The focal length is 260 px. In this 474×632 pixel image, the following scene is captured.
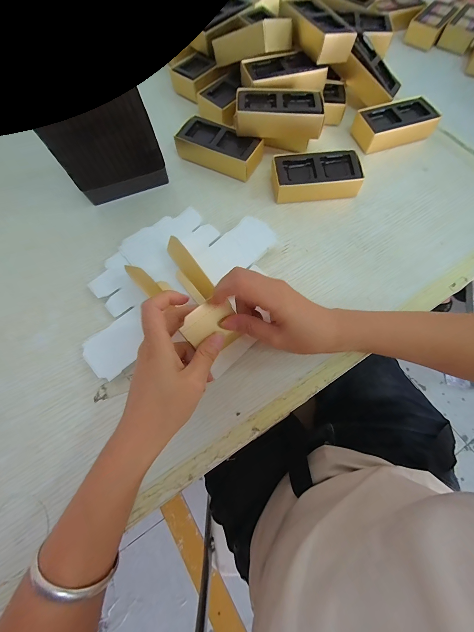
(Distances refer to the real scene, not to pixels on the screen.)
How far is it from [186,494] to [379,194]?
973 mm

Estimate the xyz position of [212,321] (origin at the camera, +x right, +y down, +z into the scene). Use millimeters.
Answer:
(-21, 5, 244)

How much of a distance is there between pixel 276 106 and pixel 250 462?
0.553 metres

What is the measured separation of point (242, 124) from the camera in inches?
13.72

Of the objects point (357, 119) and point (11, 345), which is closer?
point (11, 345)

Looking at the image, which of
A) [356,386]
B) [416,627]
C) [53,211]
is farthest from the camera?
[356,386]

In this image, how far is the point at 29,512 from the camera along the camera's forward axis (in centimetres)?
23.9

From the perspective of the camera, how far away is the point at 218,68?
16.77 inches

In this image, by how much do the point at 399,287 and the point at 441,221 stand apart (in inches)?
4.85

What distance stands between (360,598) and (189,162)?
1.637 ft

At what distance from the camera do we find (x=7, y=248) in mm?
357

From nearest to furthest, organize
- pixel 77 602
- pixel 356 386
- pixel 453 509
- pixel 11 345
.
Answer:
pixel 77 602, pixel 453 509, pixel 11 345, pixel 356 386

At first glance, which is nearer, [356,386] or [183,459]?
[183,459]

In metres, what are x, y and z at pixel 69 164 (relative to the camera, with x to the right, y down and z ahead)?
(-0.192, -0.175, 0.315)

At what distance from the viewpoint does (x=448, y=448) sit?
379 millimetres

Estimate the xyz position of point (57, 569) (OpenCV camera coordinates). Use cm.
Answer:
(-11.3, 16.1, 17.0)

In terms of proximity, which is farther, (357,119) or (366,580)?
(357,119)

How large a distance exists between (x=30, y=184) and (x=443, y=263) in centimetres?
57.4

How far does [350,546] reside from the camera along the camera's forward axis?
22.5cm

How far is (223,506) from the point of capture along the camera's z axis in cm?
42.2

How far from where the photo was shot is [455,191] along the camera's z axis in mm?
350

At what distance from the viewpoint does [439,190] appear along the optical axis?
1.151 feet
